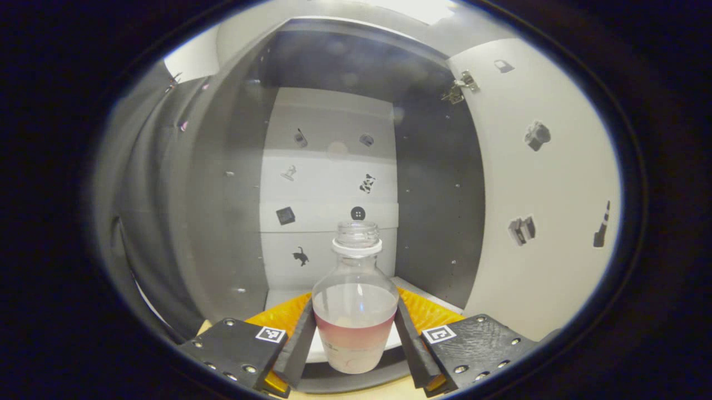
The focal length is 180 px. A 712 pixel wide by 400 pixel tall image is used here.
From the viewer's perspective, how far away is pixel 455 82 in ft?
0.824

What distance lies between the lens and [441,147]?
339 mm

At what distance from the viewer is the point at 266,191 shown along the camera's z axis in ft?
1.259

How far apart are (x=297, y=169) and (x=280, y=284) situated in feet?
1.101

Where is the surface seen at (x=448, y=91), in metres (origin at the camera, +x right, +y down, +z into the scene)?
(0.213, -0.289, 0.285)

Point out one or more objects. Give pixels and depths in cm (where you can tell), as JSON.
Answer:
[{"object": "small clear bottle", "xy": [355, 314]}, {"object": "open cabinet", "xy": [328, 166], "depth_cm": 44.2}]

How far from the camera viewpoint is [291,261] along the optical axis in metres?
0.397

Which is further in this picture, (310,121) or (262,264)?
(310,121)

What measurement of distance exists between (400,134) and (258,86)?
0.413 metres

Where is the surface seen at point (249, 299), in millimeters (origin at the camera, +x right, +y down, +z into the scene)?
(-166, 173, 206)

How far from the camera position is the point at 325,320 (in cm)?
9.3

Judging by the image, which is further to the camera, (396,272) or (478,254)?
(396,272)

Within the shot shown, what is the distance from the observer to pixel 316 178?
1.407 feet

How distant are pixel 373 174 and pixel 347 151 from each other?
0.101m

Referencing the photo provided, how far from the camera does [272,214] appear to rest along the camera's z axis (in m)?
0.386

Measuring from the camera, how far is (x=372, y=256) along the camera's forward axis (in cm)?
10.6

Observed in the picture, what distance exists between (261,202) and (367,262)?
35.8cm
